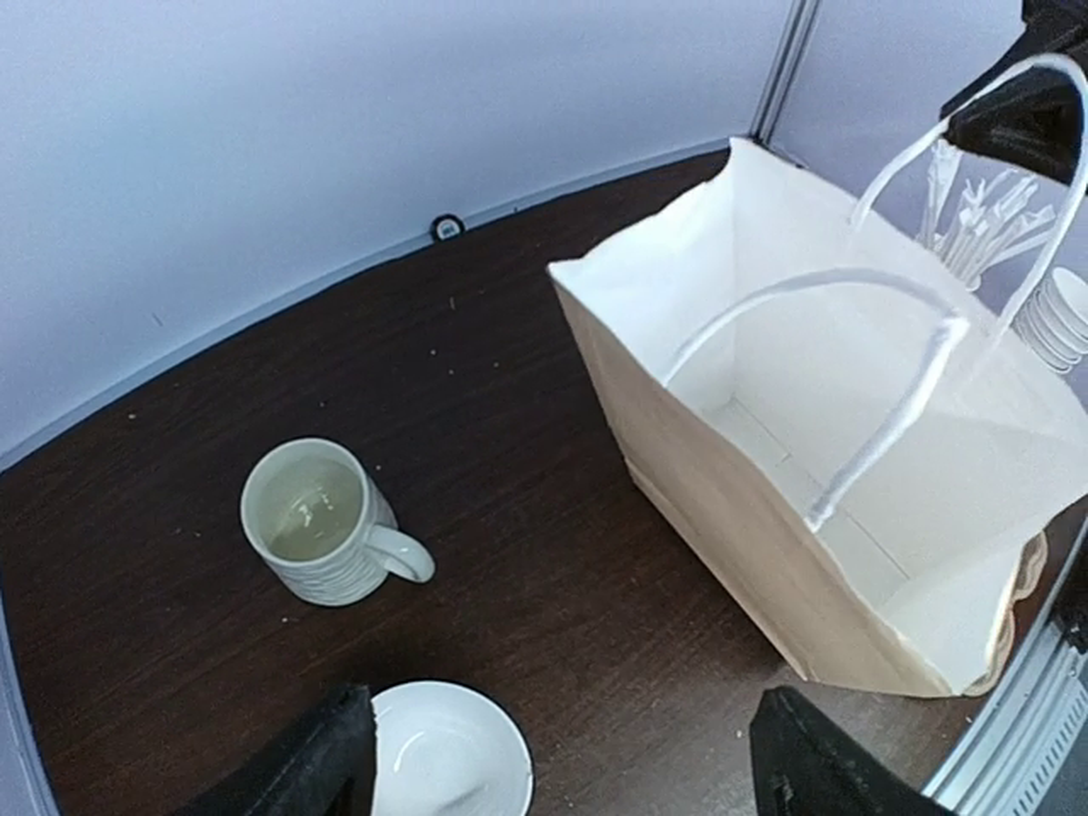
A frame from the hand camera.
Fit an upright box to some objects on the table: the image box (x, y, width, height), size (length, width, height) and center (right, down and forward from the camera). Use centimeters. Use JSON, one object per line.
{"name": "white mug", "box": [240, 439, 195, 168], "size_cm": [12.6, 9.4, 8.5], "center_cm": [-14.8, 9.3, 37.2]}

